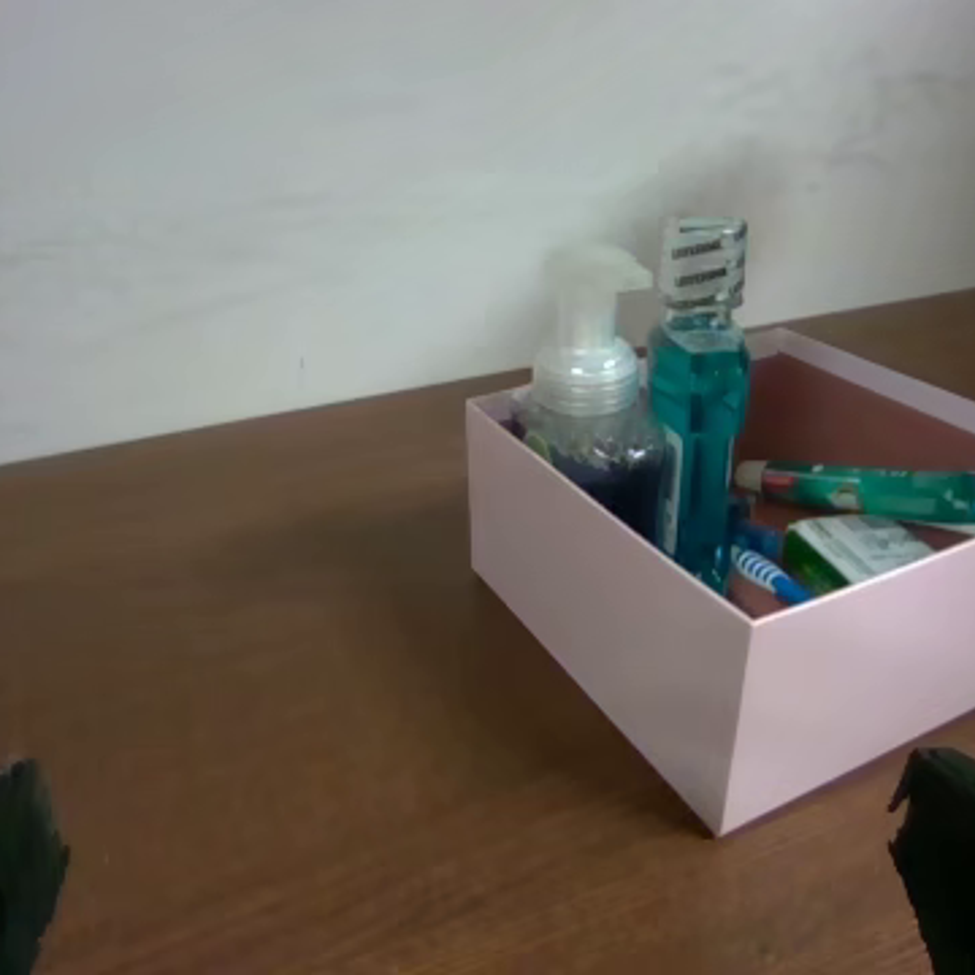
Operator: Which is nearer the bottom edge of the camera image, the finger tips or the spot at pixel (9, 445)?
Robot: The finger tips.
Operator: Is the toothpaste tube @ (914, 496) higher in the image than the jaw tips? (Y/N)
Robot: Y.
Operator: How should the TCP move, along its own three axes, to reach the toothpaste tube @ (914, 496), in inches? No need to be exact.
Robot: right by 8; down by 4; forward by 12
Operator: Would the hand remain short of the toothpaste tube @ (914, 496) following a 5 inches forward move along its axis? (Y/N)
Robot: Y.
